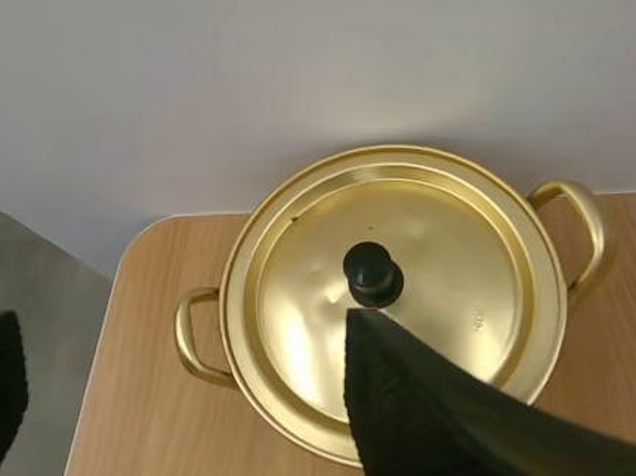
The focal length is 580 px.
- the black knob at 374,277 width (real): 2.4 centimeters
- direct distance the black knob at 374,277–the lid at 414,234: 4.6 centimeters
- the lid at 414,234 camera range: 30.3 centimeters
- camera-to-black knob at 374,277 distance: 27.1 centimeters
